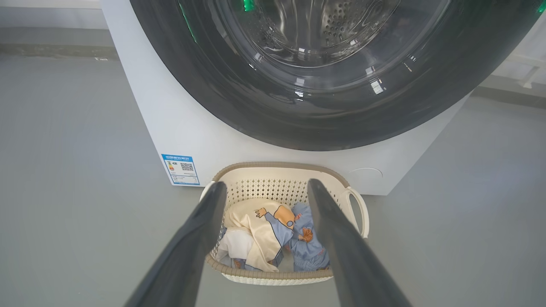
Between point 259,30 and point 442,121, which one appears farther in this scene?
point 442,121

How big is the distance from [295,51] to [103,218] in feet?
1.831

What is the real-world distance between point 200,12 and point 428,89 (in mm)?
330

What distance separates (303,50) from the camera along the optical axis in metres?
0.349

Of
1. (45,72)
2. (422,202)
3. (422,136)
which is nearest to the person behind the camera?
(422,136)

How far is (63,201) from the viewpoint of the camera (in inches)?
19.87

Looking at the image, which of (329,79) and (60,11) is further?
(60,11)

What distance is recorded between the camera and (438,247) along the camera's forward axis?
1.635 ft

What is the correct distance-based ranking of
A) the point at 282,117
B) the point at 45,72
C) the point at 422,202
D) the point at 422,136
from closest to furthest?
the point at 282,117 < the point at 422,136 < the point at 422,202 < the point at 45,72

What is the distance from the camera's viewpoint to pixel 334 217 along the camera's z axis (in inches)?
3.37

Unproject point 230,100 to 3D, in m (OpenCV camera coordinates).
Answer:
(-0.062, -0.071, 0.325)

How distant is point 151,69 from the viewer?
328mm

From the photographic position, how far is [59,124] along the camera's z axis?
687mm

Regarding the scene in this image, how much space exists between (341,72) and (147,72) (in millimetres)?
311

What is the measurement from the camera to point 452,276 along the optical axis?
17.79 inches

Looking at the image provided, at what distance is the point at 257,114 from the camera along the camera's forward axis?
1.123 ft

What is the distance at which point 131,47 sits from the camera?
307mm

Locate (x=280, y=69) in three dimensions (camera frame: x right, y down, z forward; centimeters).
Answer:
(1.4, -12.4, 34.2)

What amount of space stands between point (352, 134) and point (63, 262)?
2.040 feet

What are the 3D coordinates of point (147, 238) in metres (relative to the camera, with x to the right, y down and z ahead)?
(-0.272, 0.204, 0.462)

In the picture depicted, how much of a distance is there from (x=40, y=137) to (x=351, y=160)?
0.925 metres

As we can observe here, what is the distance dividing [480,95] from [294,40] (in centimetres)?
131.9

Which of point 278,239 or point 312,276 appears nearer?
point 312,276
